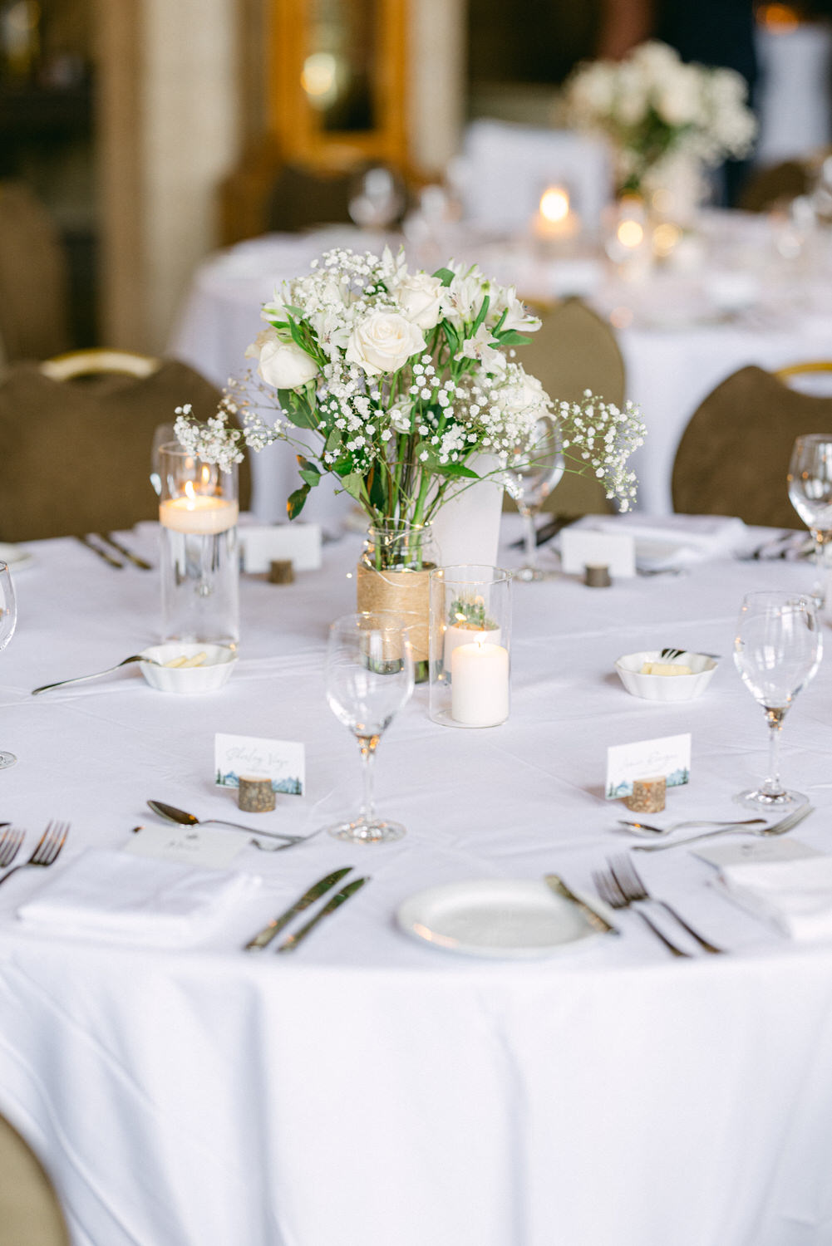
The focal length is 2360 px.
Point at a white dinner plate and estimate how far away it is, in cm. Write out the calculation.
Pixel: (497, 919)
Opposite edges: (396, 914), (602, 934)
Apparent span = sqrt((602 - 396)^2 + (934 - 914)^2) = 207 px
Actual span: about 15.7 cm
Distance from the camera = focal length * actual span / apparent span = 2360 * 15.7 / 207 = 179.0 cm
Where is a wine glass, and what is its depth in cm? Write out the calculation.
Pixel: (368, 702)
Opposite edges: (366, 841), (368, 615)
Apparent span = sqrt((368 - 366)^2 + (841 - 615)^2) = 226 px
Actual span: about 18.4 cm
Distance from the camera = focal length * actual span / apparent span = 2360 * 18.4 / 226 = 192.1 cm
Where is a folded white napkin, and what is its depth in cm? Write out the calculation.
Pixel: (135, 899)
Opposite edges: (20, 906), (257, 884)
Apparent span = sqrt((257 - 20)^2 + (906 - 884)^2) = 238 px
Actual span: about 18.2 cm
Distance from the camera = focal length * actual span / apparent span = 2360 * 18.2 / 238 = 180.5 cm
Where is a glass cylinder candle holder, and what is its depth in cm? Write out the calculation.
Pixel: (199, 550)
Opposite edges: (186, 450), (206, 640)
Apparent span = sqrt((206 - 186)^2 + (640 - 450)^2) = 191 px
Actual span: about 19.3 cm
Distance from the camera = focal length * actual span / apparent span = 2360 * 19.3 / 191 = 238.5 cm
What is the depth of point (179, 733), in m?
2.162
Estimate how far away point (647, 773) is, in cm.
201.0
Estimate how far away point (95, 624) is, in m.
2.489
